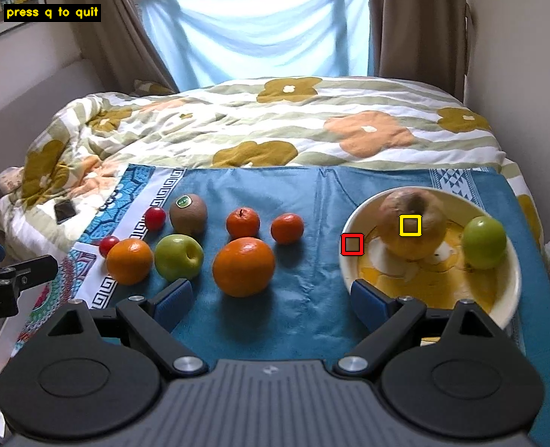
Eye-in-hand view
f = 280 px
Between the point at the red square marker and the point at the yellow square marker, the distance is 6.4cm.
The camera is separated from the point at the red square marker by 27.7cm.
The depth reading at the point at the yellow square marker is 23.6cm.
